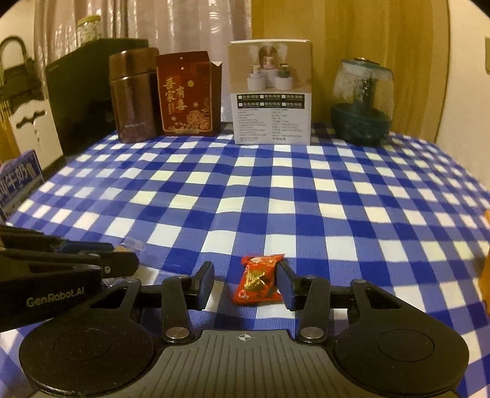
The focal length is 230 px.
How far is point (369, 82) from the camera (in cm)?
30.5
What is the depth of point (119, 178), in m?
0.30
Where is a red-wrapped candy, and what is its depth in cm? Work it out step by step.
Position in the image: (257, 279)
Endpoints: (257, 304), (259, 256)
Size in pixels = sqrt((259 - 257)**2 + (304 - 256)**2) = 48 px
True size ~ 3.4 cm
Depth = focal length * true size / size in pixels = 230 * 3.4 / 48 = 16.3 cm
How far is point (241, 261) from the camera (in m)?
0.18
